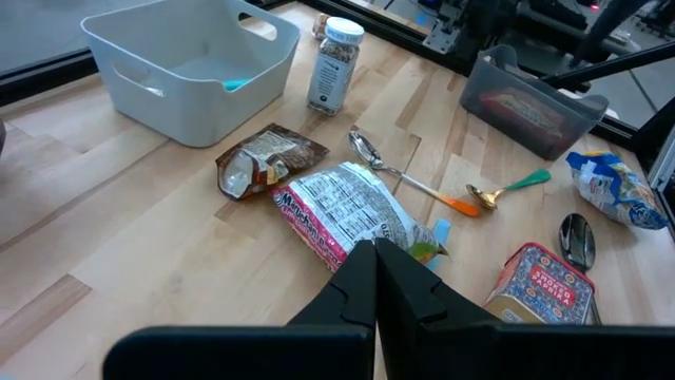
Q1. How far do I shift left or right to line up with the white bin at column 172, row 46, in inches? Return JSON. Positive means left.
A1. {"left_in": 9}

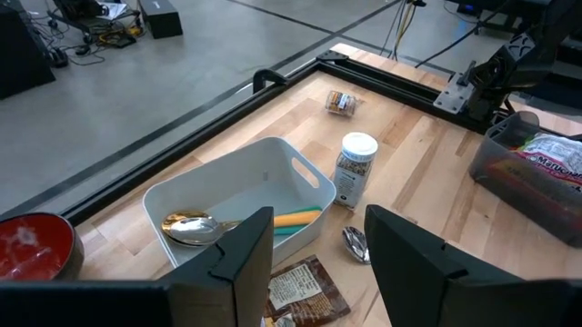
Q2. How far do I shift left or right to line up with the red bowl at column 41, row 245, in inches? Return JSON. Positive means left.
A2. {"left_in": 11}

